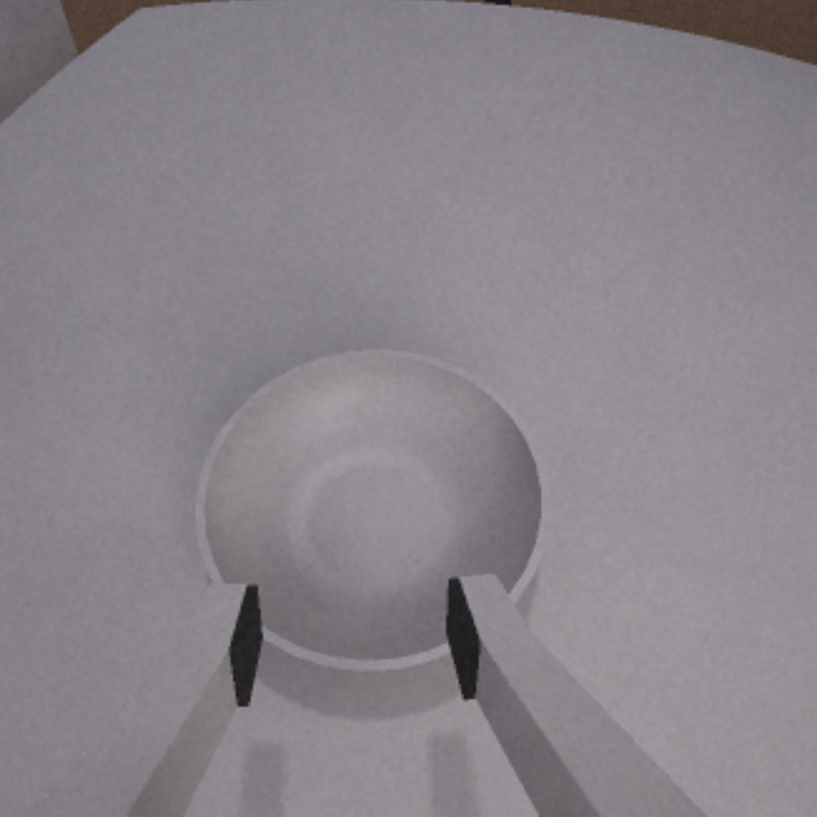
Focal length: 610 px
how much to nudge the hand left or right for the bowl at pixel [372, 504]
8 millimeters right

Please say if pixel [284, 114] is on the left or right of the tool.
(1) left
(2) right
1

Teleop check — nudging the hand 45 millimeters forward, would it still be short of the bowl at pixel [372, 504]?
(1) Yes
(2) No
1

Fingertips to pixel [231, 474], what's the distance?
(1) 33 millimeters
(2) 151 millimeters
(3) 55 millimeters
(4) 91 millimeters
4

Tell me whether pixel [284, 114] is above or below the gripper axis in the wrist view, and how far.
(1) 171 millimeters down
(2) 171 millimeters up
2

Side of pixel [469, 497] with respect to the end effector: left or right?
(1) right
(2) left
1

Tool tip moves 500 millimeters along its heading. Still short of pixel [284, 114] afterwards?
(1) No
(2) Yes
1

